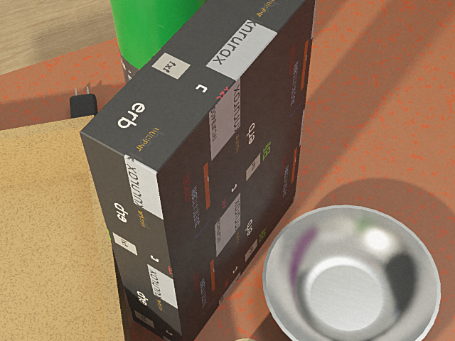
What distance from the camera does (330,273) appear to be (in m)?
0.684

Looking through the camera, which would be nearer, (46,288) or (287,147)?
(287,147)

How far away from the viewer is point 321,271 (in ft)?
2.250

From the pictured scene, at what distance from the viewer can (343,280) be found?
680mm

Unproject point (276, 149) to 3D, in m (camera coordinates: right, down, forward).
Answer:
(0.040, -0.017, 0.604)

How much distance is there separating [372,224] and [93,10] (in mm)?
1655

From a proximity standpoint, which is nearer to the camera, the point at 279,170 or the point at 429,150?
the point at 279,170

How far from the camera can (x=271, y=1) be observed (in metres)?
0.502

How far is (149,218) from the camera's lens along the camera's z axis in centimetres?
47.3

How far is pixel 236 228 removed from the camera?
607 millimetres

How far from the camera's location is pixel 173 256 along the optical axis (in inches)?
19.98

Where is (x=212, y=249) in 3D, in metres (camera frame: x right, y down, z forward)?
(-0.011, 0.062, 0.578)

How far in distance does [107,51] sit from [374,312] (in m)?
0.425

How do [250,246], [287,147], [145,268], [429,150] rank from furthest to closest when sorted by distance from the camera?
1. [429,150]
2. [250,246]
3. [287,147]
4. [145,268]

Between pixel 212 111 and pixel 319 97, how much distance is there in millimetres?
379

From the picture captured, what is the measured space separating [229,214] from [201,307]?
3.88 inches

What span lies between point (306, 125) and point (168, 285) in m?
0.307

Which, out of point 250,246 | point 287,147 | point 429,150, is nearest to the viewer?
point 287,147

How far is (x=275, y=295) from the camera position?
65.0 cm

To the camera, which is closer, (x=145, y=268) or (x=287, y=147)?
(x=145, y=268)

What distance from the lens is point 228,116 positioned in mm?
477

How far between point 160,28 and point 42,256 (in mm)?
256

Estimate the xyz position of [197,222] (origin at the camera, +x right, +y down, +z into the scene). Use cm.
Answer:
(-2.1, 3.7, 52.0)
